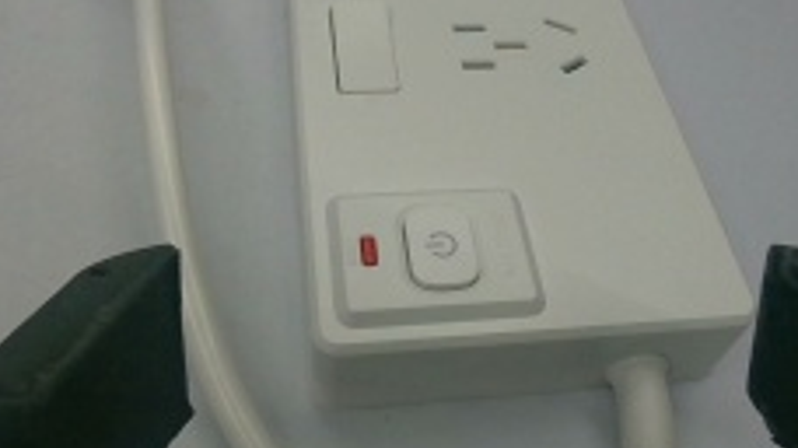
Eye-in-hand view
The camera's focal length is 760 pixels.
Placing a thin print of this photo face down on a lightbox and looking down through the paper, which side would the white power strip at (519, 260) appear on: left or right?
Left
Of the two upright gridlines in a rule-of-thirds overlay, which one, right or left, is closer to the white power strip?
Right
